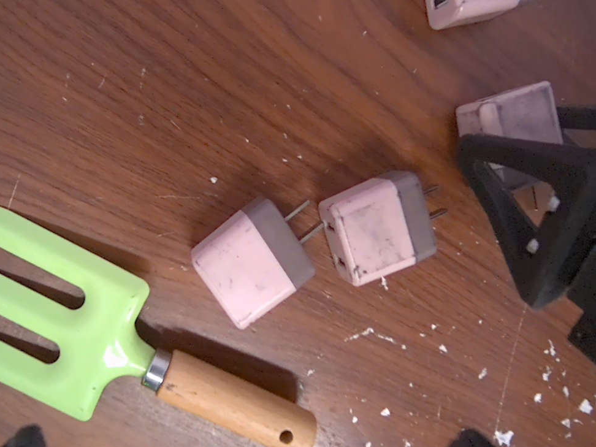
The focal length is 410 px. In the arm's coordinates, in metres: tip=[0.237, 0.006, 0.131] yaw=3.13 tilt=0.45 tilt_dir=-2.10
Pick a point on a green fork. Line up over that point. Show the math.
Green fork: pixel (105, 351)
Where the gripper would land: (189, 280)
Gap right in the image ≈ -0.040 m
Gap up in the image ≈ -0.024 m
Image right, in the arm's axes = (cos(yaw), sin(yaw)) = (cos(3.13), sin(3.13)) = (-1.000, 0.012)
Image up, in the arm's axes = (-sin(yaw), cos(yaw)) = (-0.012, -1.000)
Move = gap right · image right + gap up · image up = -0.040 · (-1.000, 0.012) + (-0.024) · (-0.012, -1.000) = (0.040, 0.024) m
Target = tip + move = (0.237, 0.006) + (0.040, 0.024) = (0.277, 0.030) m
Length of the move = √(0.040² + 0.024²) = 0.047 m
Already lined up (within 0.02 m)? 0.047 ≥ 0.02, so no
